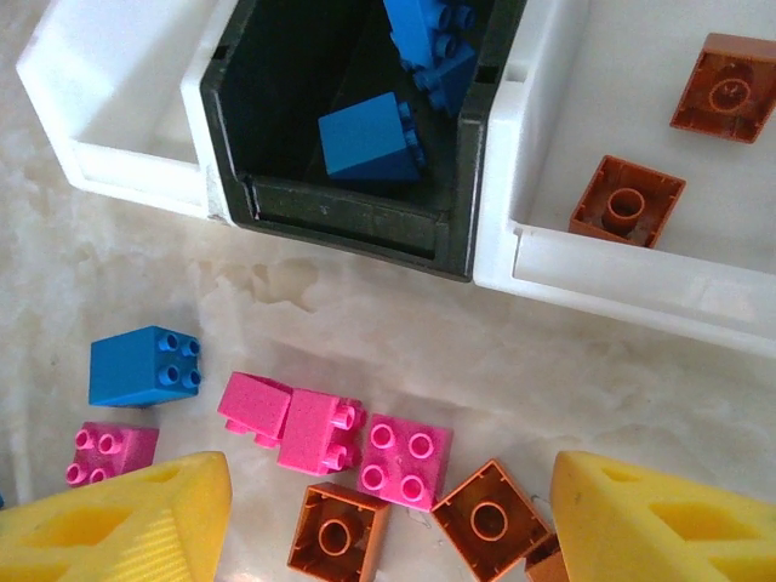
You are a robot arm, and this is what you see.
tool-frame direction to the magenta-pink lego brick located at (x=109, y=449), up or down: Down.
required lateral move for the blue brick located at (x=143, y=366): Left.
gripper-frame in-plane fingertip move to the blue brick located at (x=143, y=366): Left: 11.5 cm and down: 5.4 cm.
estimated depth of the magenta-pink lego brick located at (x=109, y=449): 22.7 cm.
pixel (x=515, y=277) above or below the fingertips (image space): Above.
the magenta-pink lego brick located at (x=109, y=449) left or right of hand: Left.
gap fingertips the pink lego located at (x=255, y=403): 12.2 cm.
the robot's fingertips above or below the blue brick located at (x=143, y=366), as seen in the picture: Below.
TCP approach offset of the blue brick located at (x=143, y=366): 11.8 cm.
